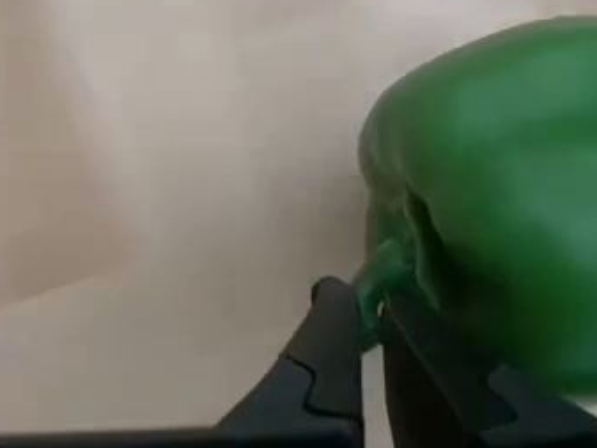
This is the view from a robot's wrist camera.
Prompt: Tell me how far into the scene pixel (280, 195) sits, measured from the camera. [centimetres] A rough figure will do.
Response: Roughly 18 centimetres.

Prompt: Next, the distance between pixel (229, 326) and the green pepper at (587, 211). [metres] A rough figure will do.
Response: Roughly 0.12 metres.

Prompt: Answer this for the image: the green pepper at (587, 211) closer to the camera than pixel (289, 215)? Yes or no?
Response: Yes.

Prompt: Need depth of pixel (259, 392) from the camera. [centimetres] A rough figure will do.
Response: Roughly 7 centimetres.

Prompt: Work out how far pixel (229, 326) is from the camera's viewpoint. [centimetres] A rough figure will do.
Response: Roughly 18 centimetres.

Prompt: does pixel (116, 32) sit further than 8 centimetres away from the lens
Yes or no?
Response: Yes.

